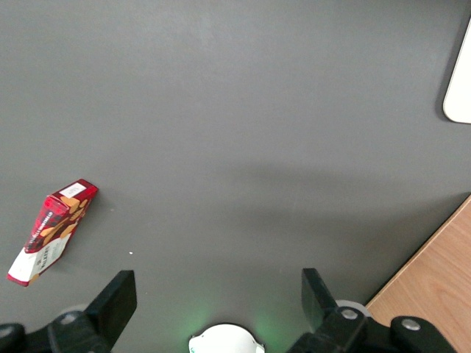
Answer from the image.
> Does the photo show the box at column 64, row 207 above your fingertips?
Yes
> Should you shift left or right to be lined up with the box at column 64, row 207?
Left
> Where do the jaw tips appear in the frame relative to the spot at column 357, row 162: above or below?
Below
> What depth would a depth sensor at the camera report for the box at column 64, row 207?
About 49.9 centimeters
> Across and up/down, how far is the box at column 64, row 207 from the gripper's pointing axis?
Left 29.1 centimeters, down 5.1 centimeters
